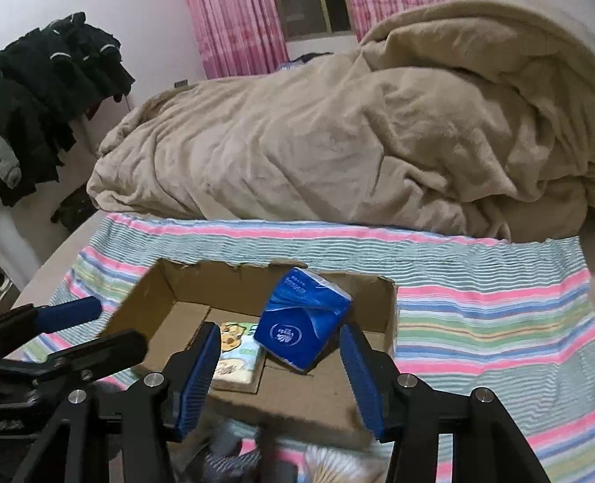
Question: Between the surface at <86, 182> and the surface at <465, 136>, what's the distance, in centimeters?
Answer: 200.5 cm

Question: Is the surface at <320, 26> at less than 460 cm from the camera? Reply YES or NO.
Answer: YES

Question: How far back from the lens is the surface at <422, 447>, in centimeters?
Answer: 4.8 cm

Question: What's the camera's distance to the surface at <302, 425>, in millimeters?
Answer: 137 mm

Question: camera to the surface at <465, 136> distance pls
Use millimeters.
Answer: 262 mm

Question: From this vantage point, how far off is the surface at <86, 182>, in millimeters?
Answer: 1426 mm

